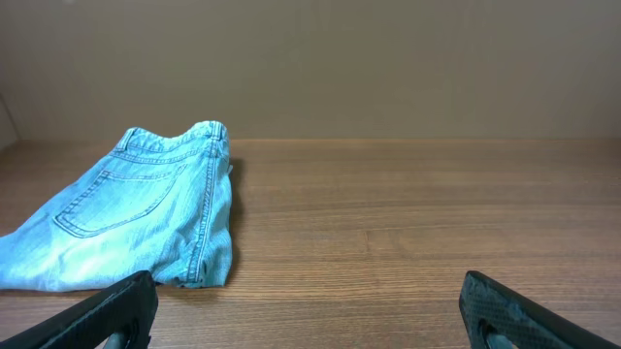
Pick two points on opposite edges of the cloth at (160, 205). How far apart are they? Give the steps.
Physical span ≈ 22.0 cm
Opposite edges: (39, 209), (230, 203)
Span in pixels = √((230 - 39)² + (209 - 203)²) = 191 px
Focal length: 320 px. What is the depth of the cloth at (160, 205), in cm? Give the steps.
Depth = focal length × physical span / span in pixels = 320 × 22.0 / 191 = 36.9 cm
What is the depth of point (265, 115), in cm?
60.2
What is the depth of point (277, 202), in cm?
43.8
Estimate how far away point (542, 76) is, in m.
0.572
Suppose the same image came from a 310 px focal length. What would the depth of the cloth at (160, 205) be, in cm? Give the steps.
Depth = focal length × physical span / span in pixels = 310 × 22.0 / 191 = 35.7 cm
